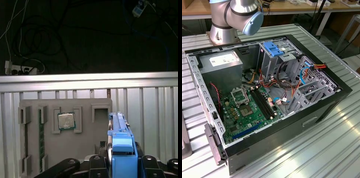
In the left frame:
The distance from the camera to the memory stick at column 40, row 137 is 12 inches.
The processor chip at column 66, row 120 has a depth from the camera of 13 inches.
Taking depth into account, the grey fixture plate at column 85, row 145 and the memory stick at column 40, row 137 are 4 inches apart.
